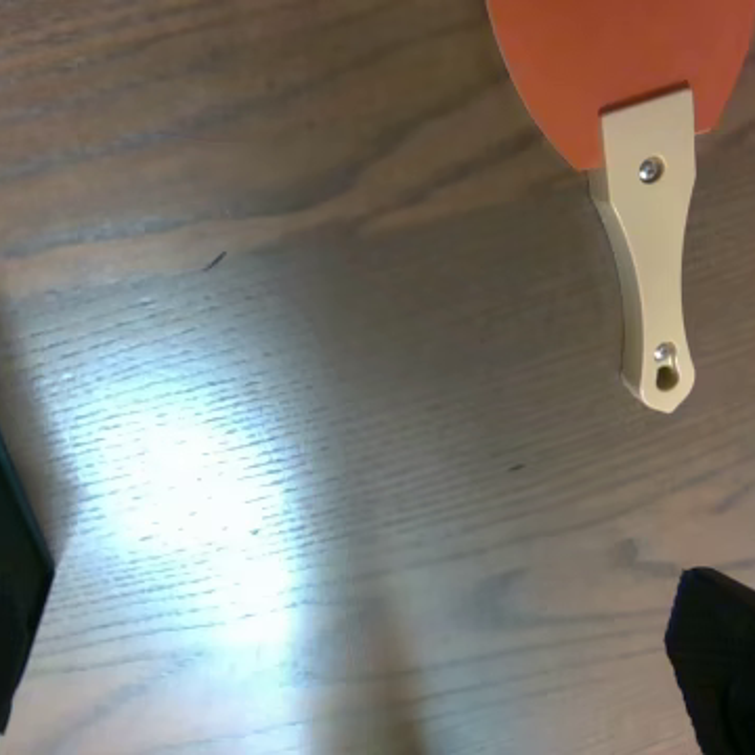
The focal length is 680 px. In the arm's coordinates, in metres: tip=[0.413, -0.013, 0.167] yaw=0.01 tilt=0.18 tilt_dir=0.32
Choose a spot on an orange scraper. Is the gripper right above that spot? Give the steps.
Orange scraper: at (623, 63)
Where the gripper would land: (263, 296)
Gap right in the image: about 0.124 m
Gap up in the image: about 0.082 m
Image right, in the arm's axes = (cos(yaw), sin(yaw)) = (cos(0.01), sin(0.01)) = (1.000, 0.010)
Image up, in the arm's axes = (-sin(yaw), cos(yaw)) = (-0.010, 1.000)
Move = gap right * image right + gap up * image up = 0.124 * (1.000, 0.010) + 0.082 * (-0.010, 1.000) = (0.123, 0.083) m
Goal = tip + move = (0.413, -0.013) + (0.123, 0.083) = (0.536, 0.070) m
Distance to move = sqrt(0.123^2 + 0.083^2) = 0.148 m
Lined up (within 0.02 m)? 0.148 >= 0.02, so no
